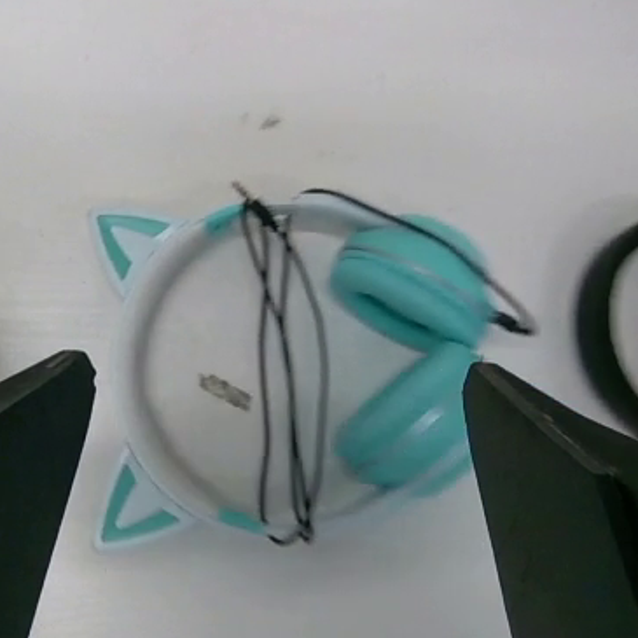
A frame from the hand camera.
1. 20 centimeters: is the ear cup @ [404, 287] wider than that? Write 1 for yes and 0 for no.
0
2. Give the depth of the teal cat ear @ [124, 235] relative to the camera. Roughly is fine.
Close to 37 centimeters.
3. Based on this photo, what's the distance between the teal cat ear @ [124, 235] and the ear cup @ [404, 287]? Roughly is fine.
My estimate is 15 centimeters.
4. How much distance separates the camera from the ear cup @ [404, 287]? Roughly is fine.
Around 34 centimeters.
